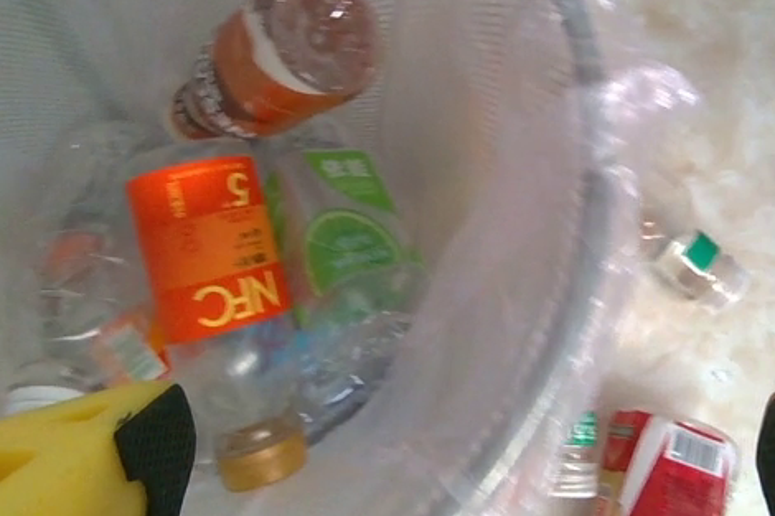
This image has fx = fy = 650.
If you index the photo as a matrix with rows counted from the top, does the orange-sleeved bottle seen at <210, 251> sit in a later row than the brown-banded bottle seen at <276, 53>?
yes
Would a gripper entering from the left border of the photo reach the bin seen at <573, 28> sooner than one entering from the right border?
no
In pixel coordinates where y counts downward from the top row, which of the brown-banded bottle seen at <276, 53> or the green-labelled bottle seen at <342, 234> has the larger y value?
the green-labelled bottle
If a text caption were centered exactly between the orange-sleeved bottle seen at <210, 251> and the green-labelled bottle seen at <342, 234>, on which side of the caption would the green-labelled bottle seen at <342, 234> be: left or right?
right
Which edge of the green-labelled bottle seen at <342, 234>, right or left as the camera sees it, should a person grab to hold it at the end farthest from the gripper?
left
Is the gripper's horizontal pixel coordinate smaller or larger than the brown-banded bottle seen at <276, 53>'s, when x is measured from the left edge of the camera image?
larger
